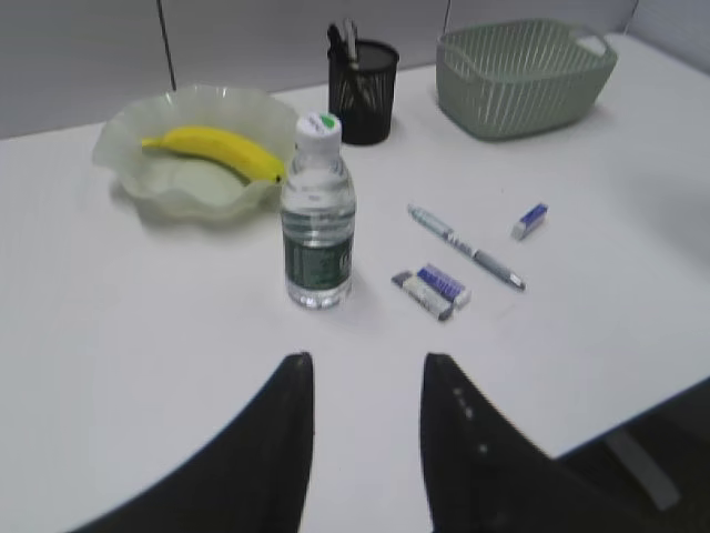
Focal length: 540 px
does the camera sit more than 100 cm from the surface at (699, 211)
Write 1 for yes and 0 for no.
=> 0
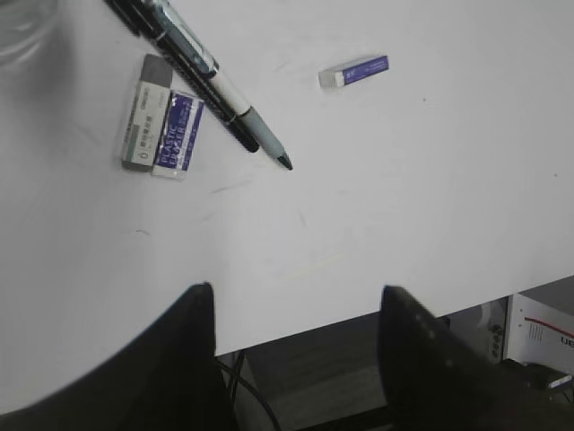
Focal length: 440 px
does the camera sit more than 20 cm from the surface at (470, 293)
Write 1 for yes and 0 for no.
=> 1
